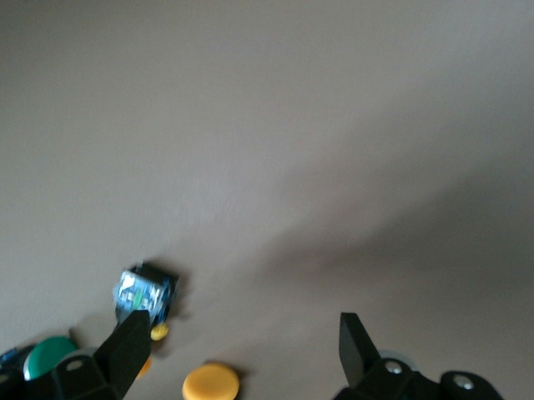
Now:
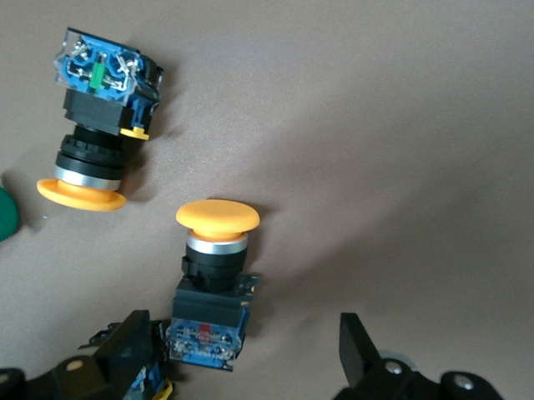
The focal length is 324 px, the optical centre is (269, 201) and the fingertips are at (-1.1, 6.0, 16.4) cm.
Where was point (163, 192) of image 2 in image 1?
[178, 354]
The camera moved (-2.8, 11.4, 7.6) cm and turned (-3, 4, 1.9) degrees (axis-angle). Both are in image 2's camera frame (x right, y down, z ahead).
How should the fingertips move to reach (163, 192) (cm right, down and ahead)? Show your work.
Same point in image 1: (178, 354)
Lens distortion: small
Without the rotation = (178, 354) rotated by (3, -4, -1.9) degrees = (160, 340)
Disparity in y = 340 - 192 = 148 px
Pixels from centre = 340 - 201 = 139 px
Depth = (focal length · move down - pixels from centre · move ahead) / disparity = (324 · 11.4 - 139 · 7.6) / 148 = (3693.6 - 1056.4) / 148 = 2637.2 / 148 = 17.8 cm
Right of the camera = (x - centre x) · depth / focal length = (163 - 269) · 17.8 / 324 = -5.8 cm
Down from the camera = (y - centre y) · depth / focal length = (192 - 201) · 17.8 / 324 = -0.5 cm
Offset = (right, down, depth) - fingertips = (-5.8, -0.5, 17.8) - (-1.1, 6.0, 16.4) = (-4.7, -6.5, 1.4) cm
Between the fingers? no
